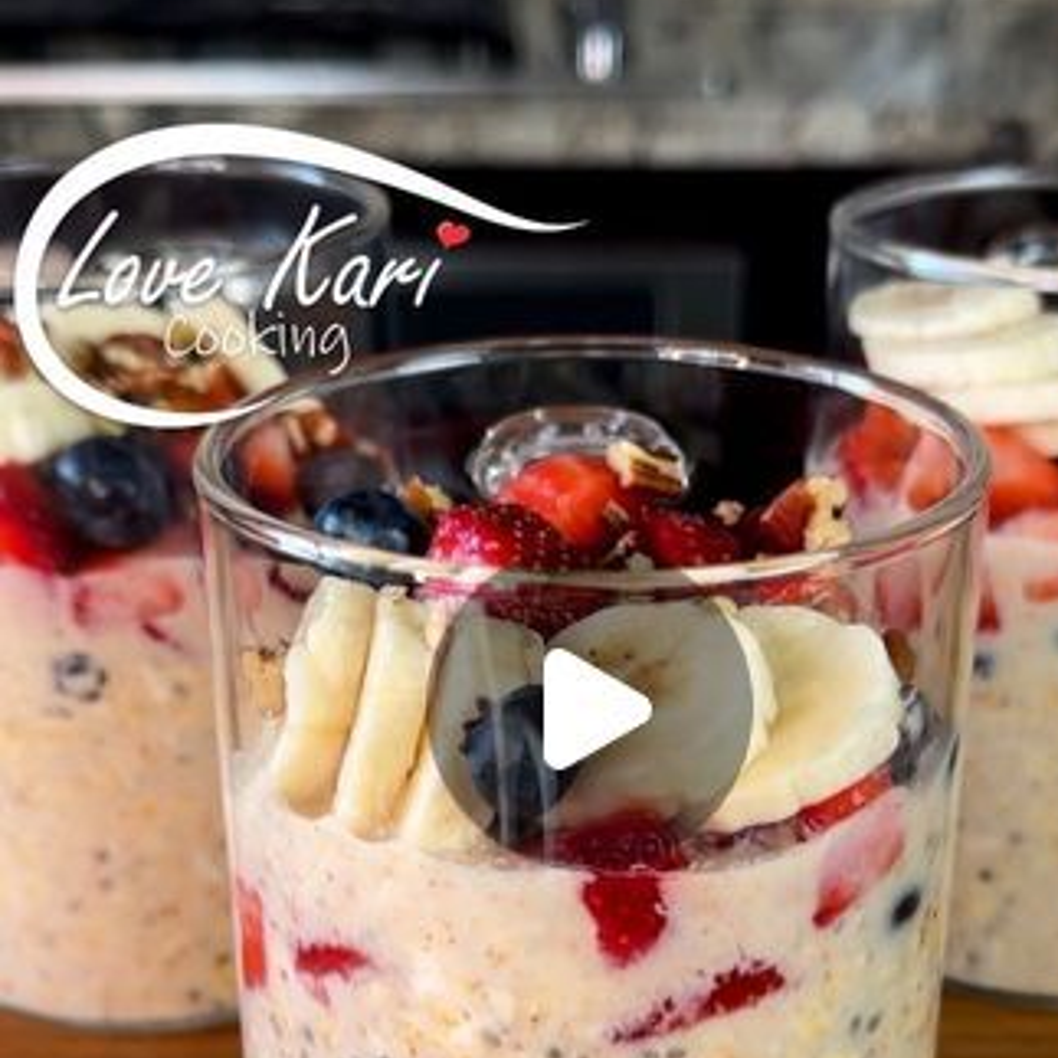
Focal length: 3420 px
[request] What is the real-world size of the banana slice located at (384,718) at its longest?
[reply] The length of the banana slice located at (384,718) is about 1.1 inches.
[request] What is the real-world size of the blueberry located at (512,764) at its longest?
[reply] The length of the blueberry located at (512,764) is about 0.6 inches.
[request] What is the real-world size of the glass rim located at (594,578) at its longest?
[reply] The length of the glass rim located at (594,578) is about 3.6 inches.
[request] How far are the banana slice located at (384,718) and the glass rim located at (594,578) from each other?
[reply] The vector from the banana slice located at (384,718) to the glass rim located at (594,578) has a length of 1.2 inches.
